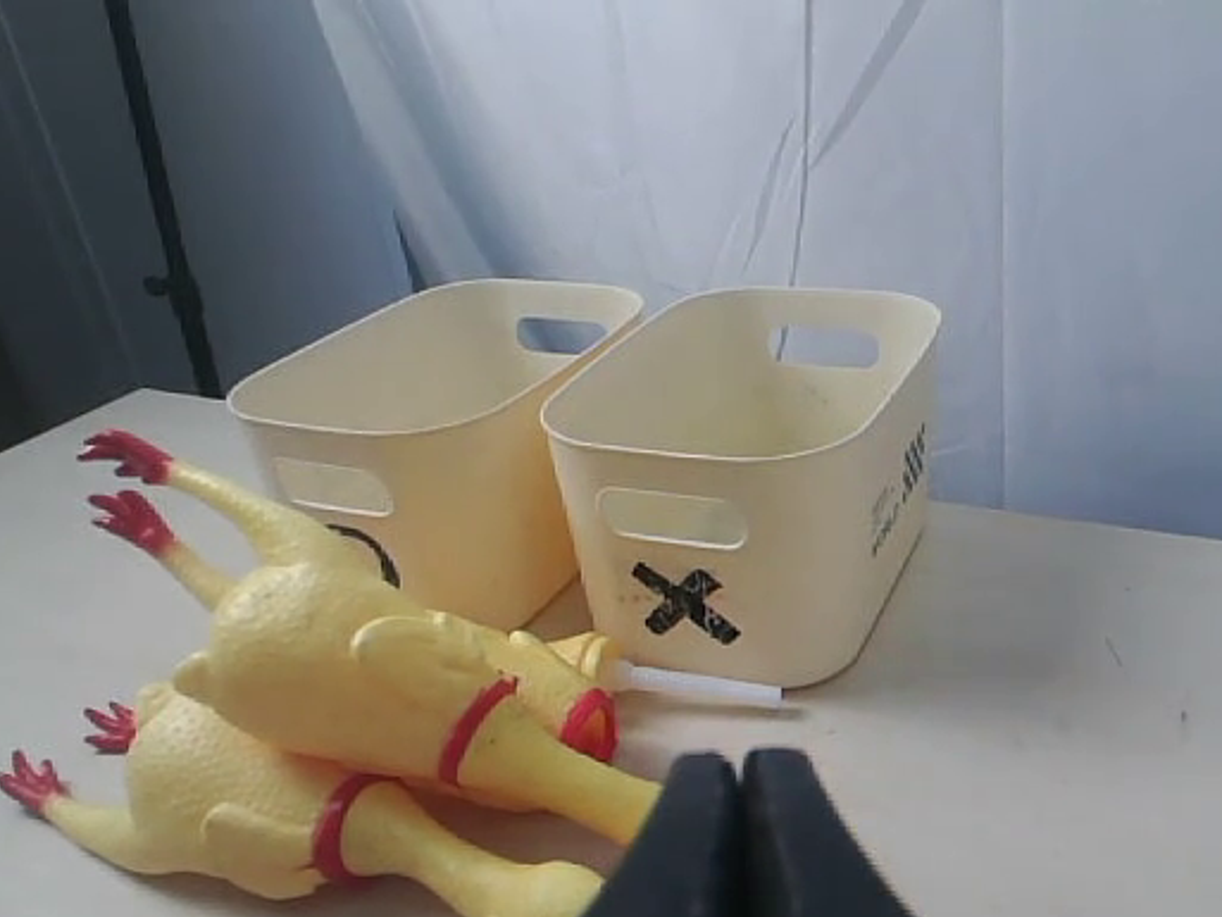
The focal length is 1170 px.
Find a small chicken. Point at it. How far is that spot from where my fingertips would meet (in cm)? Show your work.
Where the fingertips would meet: at (735, 832), depth ≈ 12.0 cm
Small chicken: at (253, 815), depth ≈ 49.7 cm
Ahead = object depth - fingertip depth = 49.7 - 12.0 = 37.7 cm
Right of the fingertips ≈ -20.4 cm
Down from the fingertips ≈ 9.2 cm
Total distance = sqrt(ahead^2 + right^2 + down^2) = sqrt(37.7^2 + (-20.4)^2 + 9.2^2) = 43.8 cm
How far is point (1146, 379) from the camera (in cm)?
81.5
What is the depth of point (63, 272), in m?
1.76
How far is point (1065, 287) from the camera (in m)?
0.81
